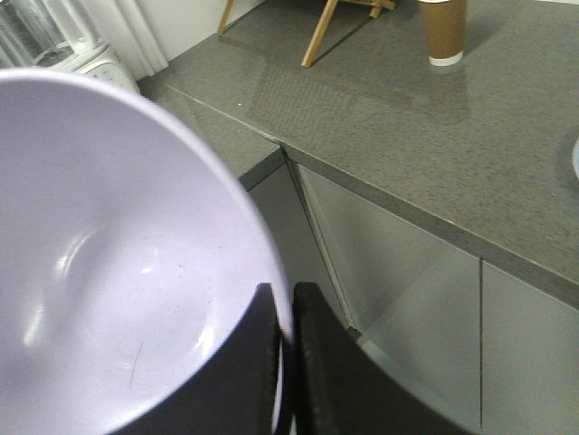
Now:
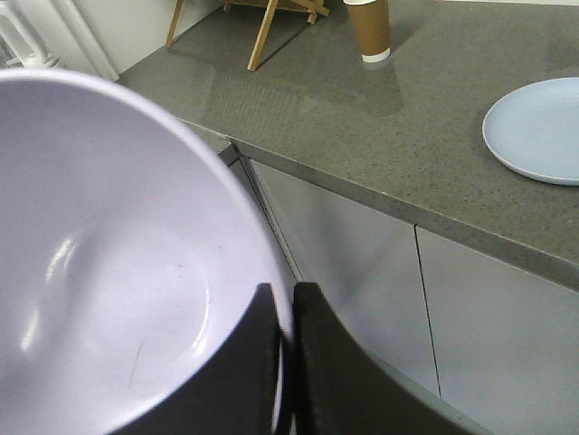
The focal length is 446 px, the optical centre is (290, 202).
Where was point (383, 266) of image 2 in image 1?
[436, 294]
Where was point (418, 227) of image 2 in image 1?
[486, 262]
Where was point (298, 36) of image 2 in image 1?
[358, 31]
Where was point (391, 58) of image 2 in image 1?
[463, 63]
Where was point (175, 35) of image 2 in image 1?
[227, 22]
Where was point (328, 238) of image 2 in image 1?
[376, 256]
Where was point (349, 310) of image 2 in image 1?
[390, 328]
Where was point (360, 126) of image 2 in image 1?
[425, 139]
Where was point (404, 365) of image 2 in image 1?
[446, 392]
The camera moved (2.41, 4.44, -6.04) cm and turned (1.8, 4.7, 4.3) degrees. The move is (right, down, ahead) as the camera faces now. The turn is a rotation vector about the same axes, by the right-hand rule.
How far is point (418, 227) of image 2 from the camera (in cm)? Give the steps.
In image 1: (486, 262)
Lens distortion: small
Without the rotation = (486, 262) rotated by (-1.8, -4.7, -4.3) degrees = (449, 261)
Disparity in y = 261 - 227 = 34 px
Pixels from centre = 261 - 202 = 59 px
Depth = (focal length * move down - pixels from centre * move ahead) / disparity = (446 * 4.44 - 59 * (-6.04)) / 34 = (1980.24 - (-356.36)) / 34 = 2336.6 / 34 = 68.7 cm
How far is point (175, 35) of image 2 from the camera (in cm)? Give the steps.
In image 1: (227, 22)
Lens distortion: small
Without the rotation = (227, 22) rotated by (-1.8, -4.7, -4.3) degrees = (177, 42)
Disparity in y = 42 - 35 = 7 px, too small to triangulate
Estimated depth ≈ 140.8 cm
